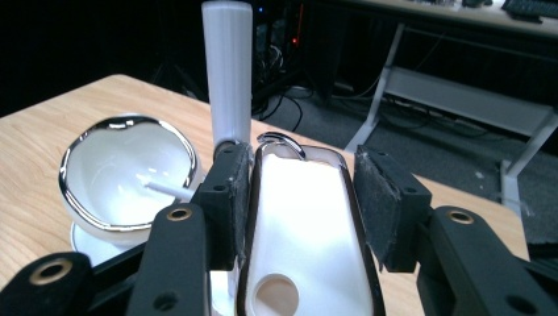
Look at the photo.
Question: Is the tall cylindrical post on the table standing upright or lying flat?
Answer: Standing upright

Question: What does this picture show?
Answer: A robotic gripper holds a white object with a shiny rim above a wooden table, next to a white cup-like vessel and a pale post.

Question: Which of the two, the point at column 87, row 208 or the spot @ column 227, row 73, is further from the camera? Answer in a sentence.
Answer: When the point at column 87, row 208 and the spot @ column 227, row 73 are compared by camera distance, the farther is the point at column 87, row 208.

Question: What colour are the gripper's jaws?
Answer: The gripper's jaws are black.

